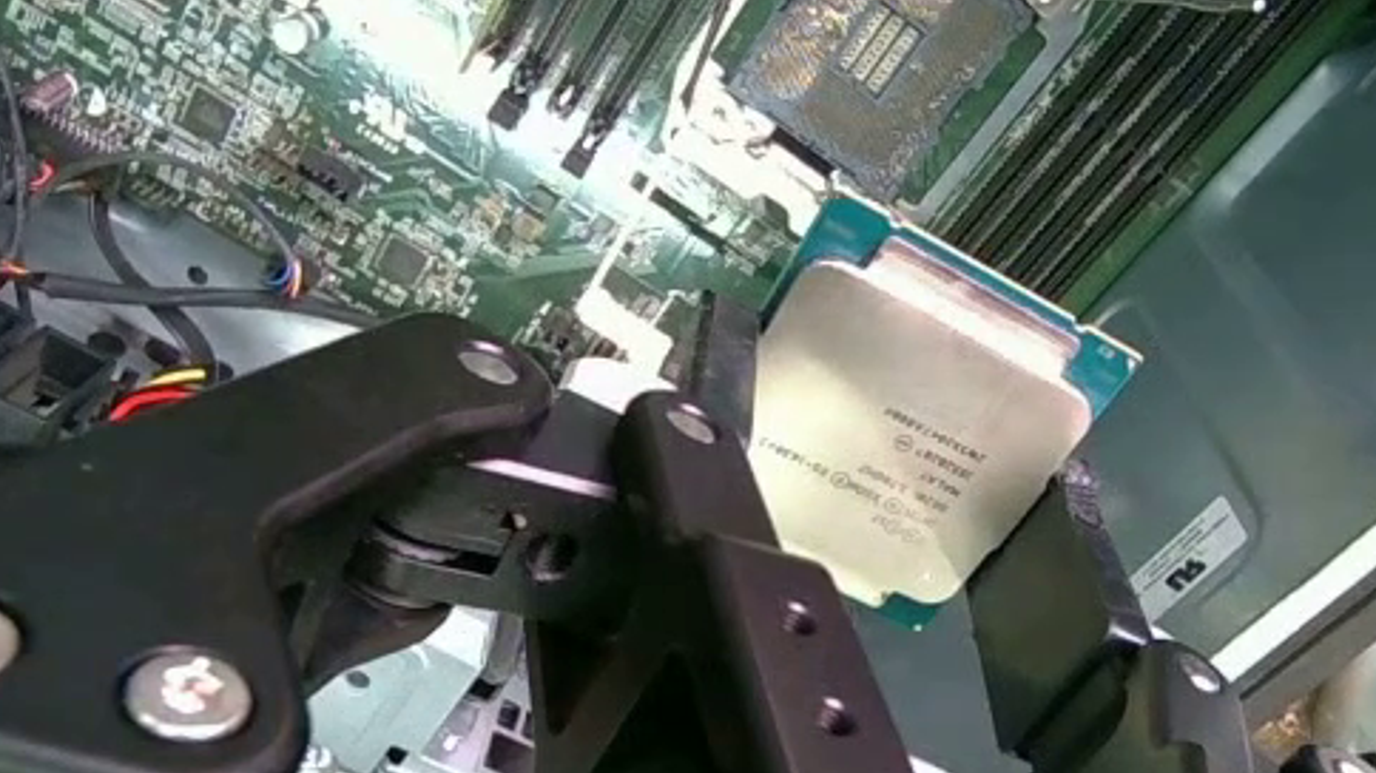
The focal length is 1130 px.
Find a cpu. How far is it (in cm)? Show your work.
Pixel: (914, 444)
Edge pixels: (758, 339), (1036, 499)
Span in pixels = √((1036 - 758)² + (499 - 339)²) = 321 px
Actual span ≈ 4.3 cm
Depth = focal length × actual span / span in pixels = 1130 × 4.3 / 321 = 15.1 cm
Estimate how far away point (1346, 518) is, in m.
0.196
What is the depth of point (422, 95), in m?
0.286
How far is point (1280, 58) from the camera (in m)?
0.277
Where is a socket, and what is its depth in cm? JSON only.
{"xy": [885, 21], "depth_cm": 27.3}
